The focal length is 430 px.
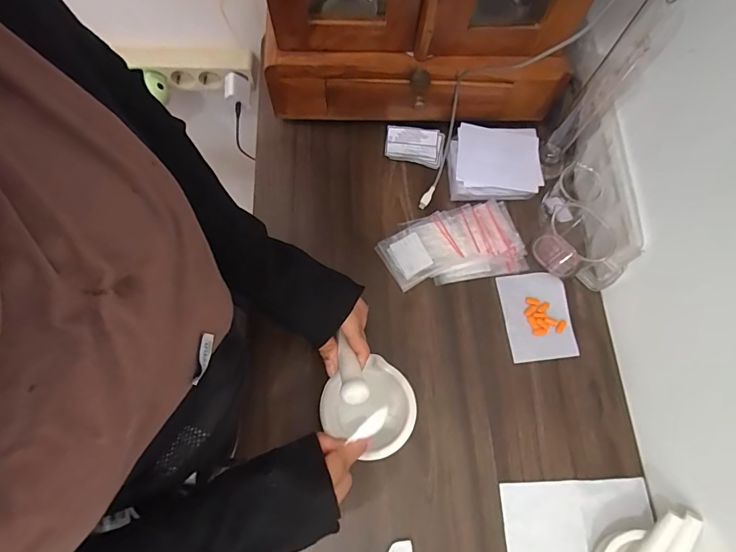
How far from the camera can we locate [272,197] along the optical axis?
0.599 m

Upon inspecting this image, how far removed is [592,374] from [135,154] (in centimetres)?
52.2

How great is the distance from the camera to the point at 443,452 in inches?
19.23

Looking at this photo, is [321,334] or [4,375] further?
[321,334]

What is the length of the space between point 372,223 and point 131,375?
1.301ft

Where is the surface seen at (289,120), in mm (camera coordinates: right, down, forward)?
(-111, -221, 616)

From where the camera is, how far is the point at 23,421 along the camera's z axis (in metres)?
0.180

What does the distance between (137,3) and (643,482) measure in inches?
37.33

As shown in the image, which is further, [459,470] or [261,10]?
[261,10]

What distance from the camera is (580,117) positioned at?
21.61 inches

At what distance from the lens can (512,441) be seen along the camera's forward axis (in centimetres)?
49.3

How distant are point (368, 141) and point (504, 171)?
0.193 metres

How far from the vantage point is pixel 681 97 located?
514 millimetres

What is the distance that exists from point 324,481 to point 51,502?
0.640 feet

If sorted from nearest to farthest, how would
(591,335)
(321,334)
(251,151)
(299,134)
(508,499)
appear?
(321,334) < (508,499) < (591,335) < (299,134) < (251,151)

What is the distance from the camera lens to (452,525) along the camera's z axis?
0.458 metres

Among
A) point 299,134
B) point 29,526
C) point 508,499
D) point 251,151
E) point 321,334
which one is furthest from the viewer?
point 251,151

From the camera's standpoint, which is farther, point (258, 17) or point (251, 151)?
point (251, 151)

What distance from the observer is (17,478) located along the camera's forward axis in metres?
0.172

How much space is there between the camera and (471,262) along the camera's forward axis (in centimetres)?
55.8

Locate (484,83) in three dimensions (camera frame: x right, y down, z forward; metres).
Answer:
(0.146, -0.242, 0.543)

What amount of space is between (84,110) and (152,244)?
0.071 m

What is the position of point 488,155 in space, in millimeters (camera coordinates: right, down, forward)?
(163, -163, 587)
